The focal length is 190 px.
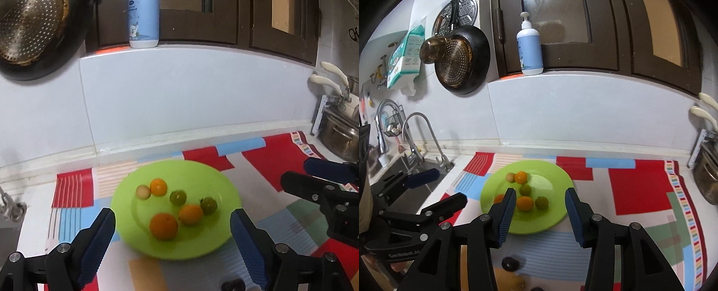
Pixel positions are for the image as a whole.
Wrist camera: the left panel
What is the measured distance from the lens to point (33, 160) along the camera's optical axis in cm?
32.7

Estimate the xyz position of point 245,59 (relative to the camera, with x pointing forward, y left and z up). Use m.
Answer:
(0.379, -0.153, 0.201)

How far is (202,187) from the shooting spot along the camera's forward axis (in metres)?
0.343

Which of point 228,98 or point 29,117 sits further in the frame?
point 228,98

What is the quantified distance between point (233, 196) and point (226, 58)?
283 mm

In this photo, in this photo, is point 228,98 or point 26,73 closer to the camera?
point 26,73

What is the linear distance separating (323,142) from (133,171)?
641mm

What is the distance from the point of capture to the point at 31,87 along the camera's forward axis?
0.847ft

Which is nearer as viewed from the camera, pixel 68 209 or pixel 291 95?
pixel 68 209

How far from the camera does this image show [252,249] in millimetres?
73

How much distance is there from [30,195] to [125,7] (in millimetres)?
459

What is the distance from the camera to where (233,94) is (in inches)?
16.44

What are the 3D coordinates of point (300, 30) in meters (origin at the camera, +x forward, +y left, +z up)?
(0.450, -0.416, 0.410)

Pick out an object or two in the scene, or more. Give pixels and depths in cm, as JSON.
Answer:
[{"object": "largest orange", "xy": [163, 225], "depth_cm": 23.6}, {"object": "dark plum-like fruit", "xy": [232, 288], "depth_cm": 16.6}, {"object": "green plate", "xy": [214, 181], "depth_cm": 34.6}, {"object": "smaller orange fruit", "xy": [191, 214], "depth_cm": 26.2}]

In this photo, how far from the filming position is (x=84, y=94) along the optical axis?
311 millimetres

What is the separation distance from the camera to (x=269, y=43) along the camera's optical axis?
0.442 m

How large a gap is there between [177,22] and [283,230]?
46.9 cm

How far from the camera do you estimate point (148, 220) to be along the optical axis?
27.6cm
